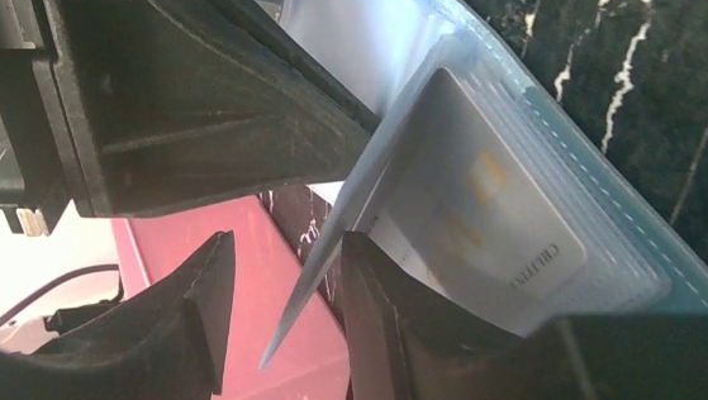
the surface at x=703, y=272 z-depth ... 101 millimeters
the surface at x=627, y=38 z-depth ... 101 millimeters
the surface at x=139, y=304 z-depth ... 91 millimeters
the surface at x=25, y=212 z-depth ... 128 millimeters
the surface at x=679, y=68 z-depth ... 96 millimeters
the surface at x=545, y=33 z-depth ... 116 millimeters
